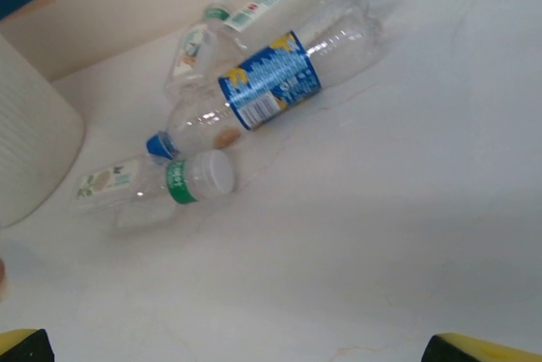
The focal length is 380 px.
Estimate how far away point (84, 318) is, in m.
0.362
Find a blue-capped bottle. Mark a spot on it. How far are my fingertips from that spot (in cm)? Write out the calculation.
Where the fingertips would meet: pixel (236, 349), depth: about 9.4 cm
Blue-capped bottle: pixel (317, 56), depth: about 32.0 cm
Ahead = object depth - fingertip depth = 32.0 - 9.4 = 22.6 cm
Right of the fingertips: about 7.2 cm
Down from the fingertips: about -16.7 cm
Distance = sqrt(ahead^2 + right^2 + down^2) = sqrt(22.6^2 + 7.2^2 + (-16.7)^2) = 29.0 cm
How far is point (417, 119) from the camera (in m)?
0.287
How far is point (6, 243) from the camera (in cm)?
51.5
